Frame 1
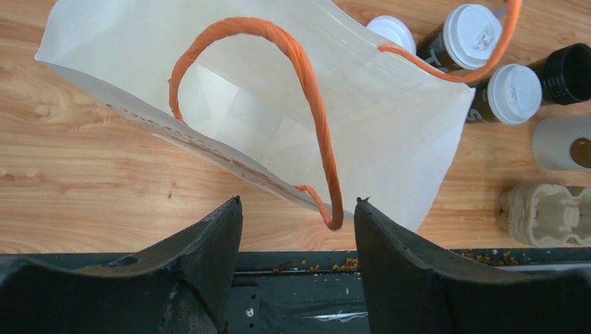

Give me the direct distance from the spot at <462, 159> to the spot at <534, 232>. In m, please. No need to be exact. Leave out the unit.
0.17
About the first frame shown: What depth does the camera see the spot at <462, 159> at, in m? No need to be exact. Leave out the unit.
0.53
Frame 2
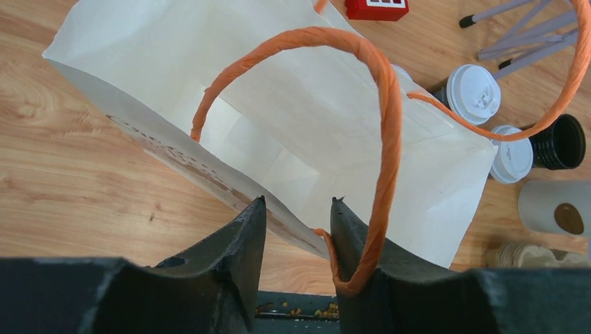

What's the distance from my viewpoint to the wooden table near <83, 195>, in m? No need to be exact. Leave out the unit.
0.34
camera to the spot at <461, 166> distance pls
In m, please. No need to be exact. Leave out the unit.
0.20
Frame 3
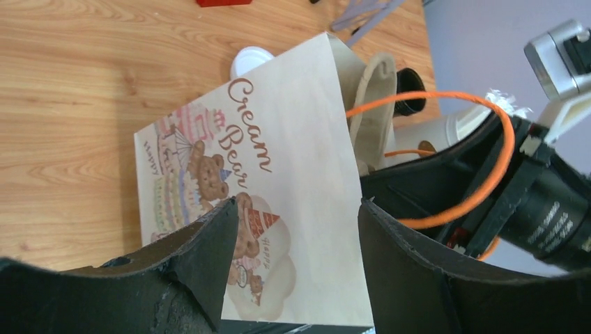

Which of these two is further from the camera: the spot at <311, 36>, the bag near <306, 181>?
spot at <311, 36>
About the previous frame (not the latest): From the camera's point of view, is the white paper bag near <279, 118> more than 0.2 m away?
yep
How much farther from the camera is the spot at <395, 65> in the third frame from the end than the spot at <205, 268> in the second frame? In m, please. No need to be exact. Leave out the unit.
0.13
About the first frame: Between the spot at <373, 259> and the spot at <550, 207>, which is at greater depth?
spot at <550, 207>
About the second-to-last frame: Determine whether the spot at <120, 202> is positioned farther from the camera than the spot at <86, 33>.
yep
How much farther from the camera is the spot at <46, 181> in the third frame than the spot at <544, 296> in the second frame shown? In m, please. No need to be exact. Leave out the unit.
0.30
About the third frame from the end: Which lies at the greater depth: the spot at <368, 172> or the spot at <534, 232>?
spot at <534, 232>
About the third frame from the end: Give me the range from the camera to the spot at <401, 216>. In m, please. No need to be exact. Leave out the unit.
0.19
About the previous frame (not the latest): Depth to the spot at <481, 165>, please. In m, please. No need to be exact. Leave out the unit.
0.19
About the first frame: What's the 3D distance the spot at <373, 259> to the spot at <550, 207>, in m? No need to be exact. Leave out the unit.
0.58
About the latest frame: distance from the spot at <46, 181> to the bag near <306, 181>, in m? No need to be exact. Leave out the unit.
0.31
